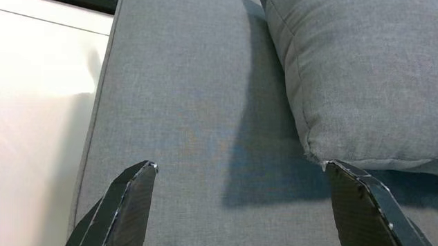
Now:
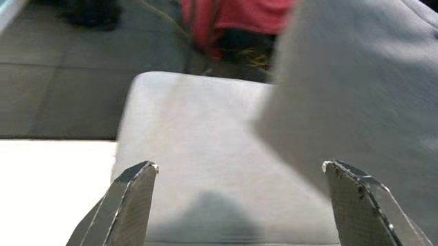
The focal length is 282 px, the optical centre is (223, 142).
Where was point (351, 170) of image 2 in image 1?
on the gripper
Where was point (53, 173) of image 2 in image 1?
[26, 43]
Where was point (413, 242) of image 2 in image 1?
on the gripper
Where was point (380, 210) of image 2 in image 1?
on the gripper
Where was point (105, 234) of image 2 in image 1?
on the gripper
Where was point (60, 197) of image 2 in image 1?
[30, 76]
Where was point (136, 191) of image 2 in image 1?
on the gripper
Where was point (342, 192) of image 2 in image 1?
on the gripper
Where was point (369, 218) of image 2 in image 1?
on the gripper
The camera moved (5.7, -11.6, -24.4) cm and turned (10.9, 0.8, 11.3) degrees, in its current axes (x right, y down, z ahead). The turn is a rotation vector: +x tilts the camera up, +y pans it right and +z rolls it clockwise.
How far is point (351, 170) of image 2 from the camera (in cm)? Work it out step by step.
Same point in image 1: it moves with the camera, so can't triangulate
Depth ≈ 9.8 cm
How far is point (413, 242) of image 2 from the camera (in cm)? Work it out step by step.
Same point in image 1: it moves with the camera, so can't triangulate
Depth ≈ 6.8 cm
